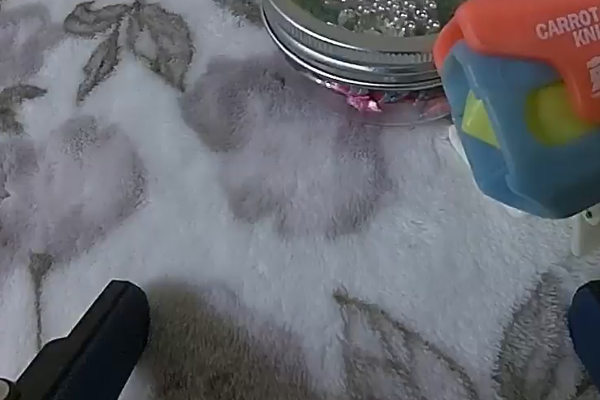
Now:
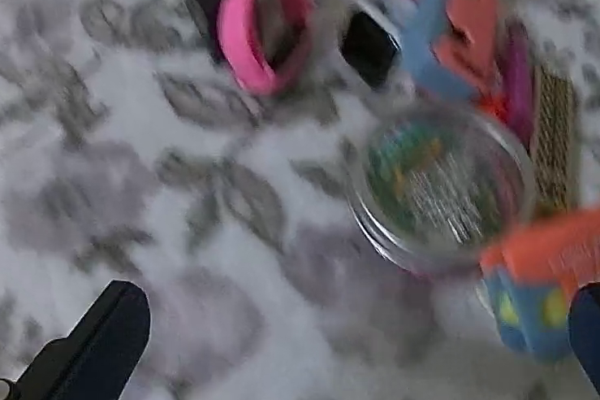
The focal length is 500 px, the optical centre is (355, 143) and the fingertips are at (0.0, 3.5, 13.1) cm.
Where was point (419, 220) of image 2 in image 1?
[346, 9]
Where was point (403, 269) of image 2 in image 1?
[335, 92]
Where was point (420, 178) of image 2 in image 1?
out of view
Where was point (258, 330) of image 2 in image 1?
[142, 187]
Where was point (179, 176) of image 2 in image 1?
[86, 26]
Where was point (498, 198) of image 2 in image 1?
out of view
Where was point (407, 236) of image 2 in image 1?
[327, 26]
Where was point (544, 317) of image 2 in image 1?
[535, 123]
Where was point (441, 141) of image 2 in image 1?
out of view
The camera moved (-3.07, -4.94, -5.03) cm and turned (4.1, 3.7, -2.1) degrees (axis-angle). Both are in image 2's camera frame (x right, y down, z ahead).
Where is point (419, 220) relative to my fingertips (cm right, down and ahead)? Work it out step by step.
Match in image 1: (346, 9)
Lens distortion: small
Without the rotation = (346, 9) rotated by (-4.1, -3.7, 2.1) degrees = (318, 46)
Shift in y = 46 - 220 = -174 px
Pixels from centre = 46 - 143 = -97 px
Depth = (focal length * move down - pixels from centre * move ahead) / shift = (500 * (-4.94) - (-97) * (-5.03)) / (-174) = (-2470 - 487.91) / (-174) = -2957.91 / (-174) = 17.0 cm
Right of the camera = (x - centre x) * depth / focal length = (419 - 355) * 17.0 / 500 = 2.2 cm
Down from the camera = (y - centre y) * depth / focal length = (220 - 143) * 17.0 / 500 = 2.6 cm
Offset = (right, down, depth) - fingertips = (2.2, 2.6, 17.0) - (0.0, 3.5, 13.1) = (2.2, -0.9, 3.9) cm
If I closed now, would that point be between the fingertips? no
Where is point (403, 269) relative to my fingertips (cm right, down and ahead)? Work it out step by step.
Match in image 1: (335, 92)
Lens distortion: small
Without the rotation = (335, 92) rotated by (-4.1, -3.7, 2.1) degrees = (304, 127)
Shift in y = 127 - 269 = -142 px
Pixels from centre = 127 - 143 = -16 px
Depth = (focal length * move down - pixels from centre * move ahead) / shift = (500 * (-4.94) - (-16) * (-5.03)) / (-142) = (-2470 - 80.48) / (-142) = -2550.48 / (-142) = 18.0 cm
Right of the camera ≈ 1.8 cm
Down from the camera ≈ 4.7 cm
Offset = (right, down, depth) - fingertips = (1.8, 4.7, 18.0) - (0.0, 3.5, 13.1) = (1.8, 1.2, 4.9) cm
If I closed now, would that point be between the fingertips? no
